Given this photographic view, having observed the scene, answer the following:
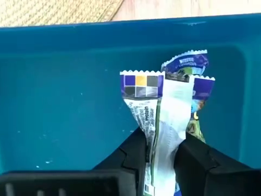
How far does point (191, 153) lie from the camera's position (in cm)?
6.9

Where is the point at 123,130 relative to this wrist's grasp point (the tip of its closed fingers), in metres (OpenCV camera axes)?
(-0.023, 0.010, 0.055)

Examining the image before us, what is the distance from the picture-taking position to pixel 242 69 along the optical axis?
5.58 inches

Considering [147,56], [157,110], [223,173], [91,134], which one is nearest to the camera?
[223,173]

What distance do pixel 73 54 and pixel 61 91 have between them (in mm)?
35

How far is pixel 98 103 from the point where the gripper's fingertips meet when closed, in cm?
7.1

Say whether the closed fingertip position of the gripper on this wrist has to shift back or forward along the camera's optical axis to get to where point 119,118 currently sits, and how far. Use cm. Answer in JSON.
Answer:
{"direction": "forward", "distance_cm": 5.4}

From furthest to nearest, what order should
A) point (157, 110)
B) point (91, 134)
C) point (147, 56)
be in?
point (91, 134)
point (147, 56)
point (157, 110)

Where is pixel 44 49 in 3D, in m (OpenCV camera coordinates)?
(-0.071, -0.040, 0.150)

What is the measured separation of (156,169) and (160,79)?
4.5 centimetres

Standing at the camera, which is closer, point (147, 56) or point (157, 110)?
point (157, 110)

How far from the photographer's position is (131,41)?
13.4cm

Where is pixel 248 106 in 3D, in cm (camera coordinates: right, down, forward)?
(10.2, 0.7, 14.5)

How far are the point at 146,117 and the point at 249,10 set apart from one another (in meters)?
0.137

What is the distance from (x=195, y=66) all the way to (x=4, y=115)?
0.570ft

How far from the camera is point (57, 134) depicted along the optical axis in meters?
0.170

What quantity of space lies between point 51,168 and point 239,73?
0.197 meters

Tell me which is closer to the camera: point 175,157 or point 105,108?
point 175,157

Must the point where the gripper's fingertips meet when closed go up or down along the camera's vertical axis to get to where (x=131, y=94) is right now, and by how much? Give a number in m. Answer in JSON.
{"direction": "up", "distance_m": 0.022}

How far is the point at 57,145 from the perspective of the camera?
173mm

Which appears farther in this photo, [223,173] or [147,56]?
[147,56]

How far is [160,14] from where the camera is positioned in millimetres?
146

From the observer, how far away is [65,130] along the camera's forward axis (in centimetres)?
16.9

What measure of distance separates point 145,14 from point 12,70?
0.126 meters

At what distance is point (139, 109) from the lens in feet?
0.279

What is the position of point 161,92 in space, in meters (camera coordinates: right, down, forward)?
(0.015, -0.002, 0.083)

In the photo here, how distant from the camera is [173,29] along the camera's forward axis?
0.102m
